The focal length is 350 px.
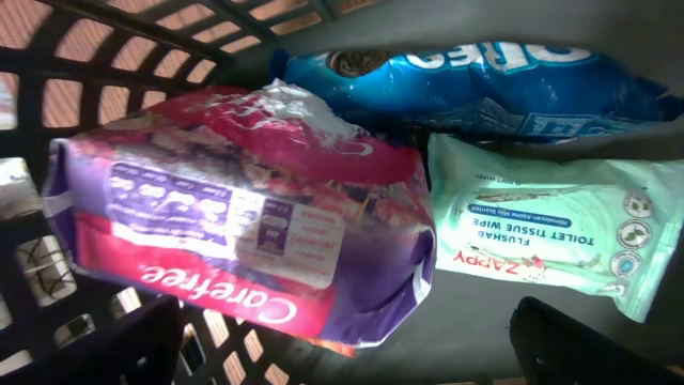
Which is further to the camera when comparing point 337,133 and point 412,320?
point 412,320

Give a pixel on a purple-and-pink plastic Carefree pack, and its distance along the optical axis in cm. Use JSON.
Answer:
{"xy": [236, 203], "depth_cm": 10.5}

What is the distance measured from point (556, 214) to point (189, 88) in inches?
8.30

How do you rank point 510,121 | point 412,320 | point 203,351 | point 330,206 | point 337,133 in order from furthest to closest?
1. point 412,320
2. point 203,351
3. point 510,121
4. point 337,133
5. point 330,206

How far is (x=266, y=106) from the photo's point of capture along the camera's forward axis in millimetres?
139

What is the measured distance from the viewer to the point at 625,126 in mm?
157

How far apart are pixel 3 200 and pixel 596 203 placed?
0.822 ft

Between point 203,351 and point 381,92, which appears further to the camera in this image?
point 203,351

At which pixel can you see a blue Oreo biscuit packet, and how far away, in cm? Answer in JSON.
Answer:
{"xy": [482, 74], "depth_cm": 15.7}

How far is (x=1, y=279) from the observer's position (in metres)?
0.120

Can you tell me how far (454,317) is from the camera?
0.745 ft

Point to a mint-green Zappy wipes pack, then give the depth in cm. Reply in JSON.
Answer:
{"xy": [545, 218], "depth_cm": 17.3}

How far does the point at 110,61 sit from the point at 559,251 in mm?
229

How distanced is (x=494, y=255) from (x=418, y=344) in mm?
95

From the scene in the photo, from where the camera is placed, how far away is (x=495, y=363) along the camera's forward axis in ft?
0.736

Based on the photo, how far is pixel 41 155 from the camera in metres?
0.135

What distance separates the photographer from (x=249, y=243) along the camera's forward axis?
107 mm

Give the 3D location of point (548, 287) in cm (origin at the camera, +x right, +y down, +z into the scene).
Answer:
(12.4, 5.7, 21.0)

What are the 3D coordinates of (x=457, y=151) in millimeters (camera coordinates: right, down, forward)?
(59, -22, 183)

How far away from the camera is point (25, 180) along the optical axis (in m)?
0.130
